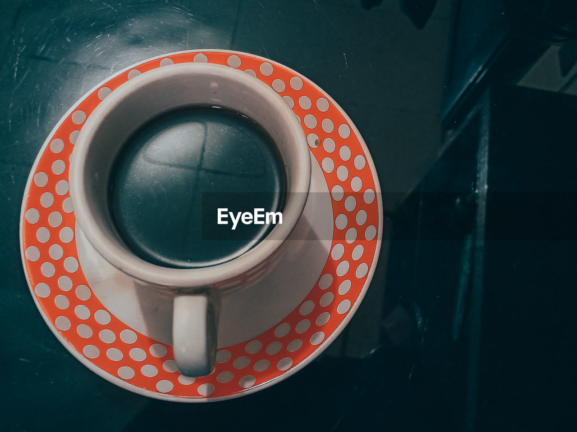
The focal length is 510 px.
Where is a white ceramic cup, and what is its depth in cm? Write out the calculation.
Pixel: (187, 280)
Edge pixels: (180, 65), (198, 374)
Size in the image = sqrt((198 - 180)^2 + (374 - 65)^2) = 310 px
Actual size ≈ 10.2 cm
Distance = focal length * actual size / size in the image = 510 * 10.2 / 310 = 16.8 cm
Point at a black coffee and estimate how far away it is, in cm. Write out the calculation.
Pixel: (195, 187)
Edge pixels: (119, 232), (271, 142)
Size in the image = sqrt((271 - 119)^2 + (232 - 142)^2) = 177 px
Actual size ≈ 7.0 cm
Distance = focal length * actual size / size in the image = 510 * 7.0 / 177 = 20.2 cm
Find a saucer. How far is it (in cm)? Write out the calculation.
Pixel: (239, 357)
Edge pixels: (34, 300), (381, 202)
Size in the image = sqrt((381 - 34)^2 + (300 - 202)^2) = 361 px
Actual size ≈ 14.7 cm
Distance = focal length * actual size / size in the image = 510 * 14.7 / 361 = 20.8 cm
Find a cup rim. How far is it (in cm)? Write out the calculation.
Pixel: (197, 273)
Edge pixels: (78, 223), (308, 149)
Size in the image = sqrt((308 - 78)^2 + (223 - 149)^2) = 242 px
Actual size ≈ 7.6 cm
Distance = focal length * actual size / size in the image = 510 * 7.6 / 242 = 16.0 cm
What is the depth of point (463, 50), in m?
0.27
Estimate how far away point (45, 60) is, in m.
0.25
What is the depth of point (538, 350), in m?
0.26
